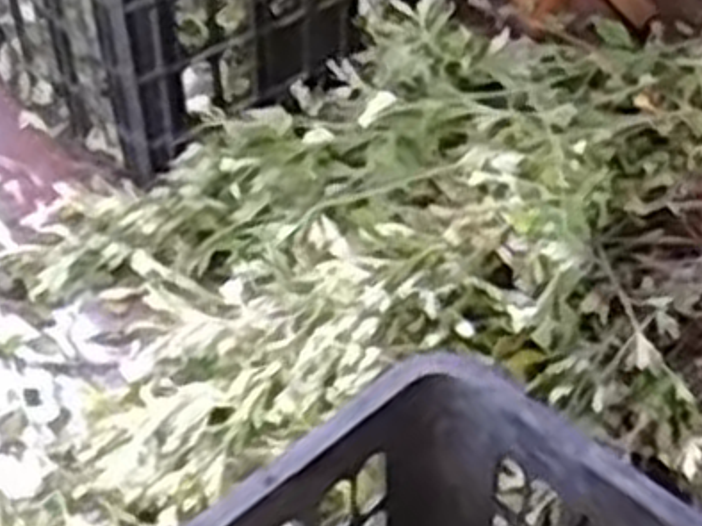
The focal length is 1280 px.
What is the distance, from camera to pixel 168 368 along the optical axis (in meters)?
1.007

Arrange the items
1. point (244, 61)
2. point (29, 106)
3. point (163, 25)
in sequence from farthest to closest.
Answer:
point (29, 106) > point (244, 61) > point (163, 25)

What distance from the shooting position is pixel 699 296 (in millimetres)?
994

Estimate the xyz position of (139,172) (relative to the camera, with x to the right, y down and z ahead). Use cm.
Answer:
(-18.8, -8.3, 117.8)

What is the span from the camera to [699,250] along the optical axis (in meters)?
1.034

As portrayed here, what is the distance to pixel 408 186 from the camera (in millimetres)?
1115

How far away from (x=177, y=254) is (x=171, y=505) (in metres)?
0.278

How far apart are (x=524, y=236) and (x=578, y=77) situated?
254 millimetres

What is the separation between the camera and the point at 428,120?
1.125 meters

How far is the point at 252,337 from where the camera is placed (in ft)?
3.176

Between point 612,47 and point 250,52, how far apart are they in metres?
0.350

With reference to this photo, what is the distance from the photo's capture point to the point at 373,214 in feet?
3.369

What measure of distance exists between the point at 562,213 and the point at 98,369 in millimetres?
398

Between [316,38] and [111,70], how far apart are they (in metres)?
0.207

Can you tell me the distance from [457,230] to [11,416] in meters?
0.377

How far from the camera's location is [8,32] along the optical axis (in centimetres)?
133.0

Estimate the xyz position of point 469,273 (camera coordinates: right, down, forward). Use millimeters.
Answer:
(91, 8, 976)

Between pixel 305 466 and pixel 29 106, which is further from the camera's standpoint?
pixel 29 106

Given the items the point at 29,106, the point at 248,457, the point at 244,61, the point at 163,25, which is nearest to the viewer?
the point at 248,457

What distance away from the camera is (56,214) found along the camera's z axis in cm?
120.2

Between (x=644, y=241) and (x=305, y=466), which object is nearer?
(x=305, y=466)

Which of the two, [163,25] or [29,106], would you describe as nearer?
[163,25]

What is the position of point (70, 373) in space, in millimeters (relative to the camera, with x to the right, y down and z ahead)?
(-224, 88, 1074)
